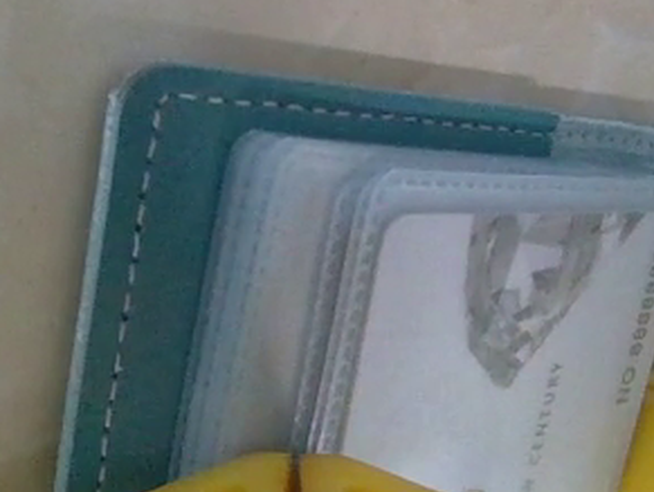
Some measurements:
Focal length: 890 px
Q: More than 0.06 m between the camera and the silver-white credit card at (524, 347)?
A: Yes.
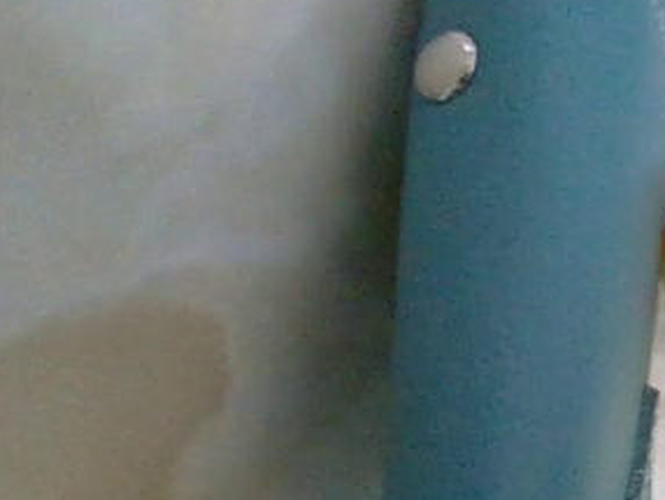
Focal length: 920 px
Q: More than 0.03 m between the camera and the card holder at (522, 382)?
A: Yes.
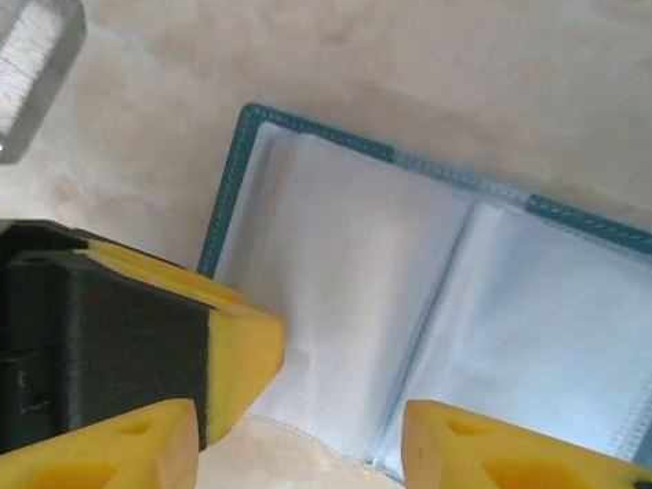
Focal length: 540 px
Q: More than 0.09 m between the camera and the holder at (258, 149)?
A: Yes.
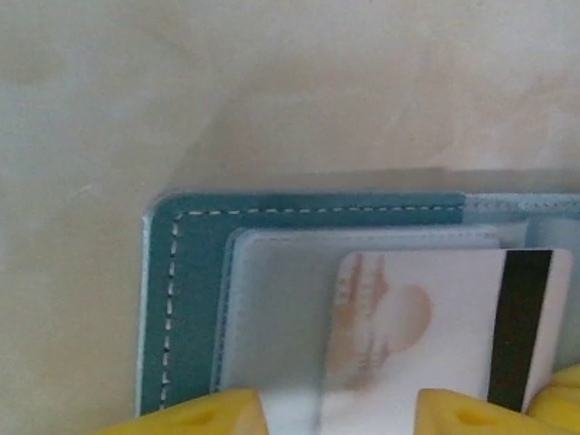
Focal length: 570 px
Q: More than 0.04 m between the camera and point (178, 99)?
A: Yes.
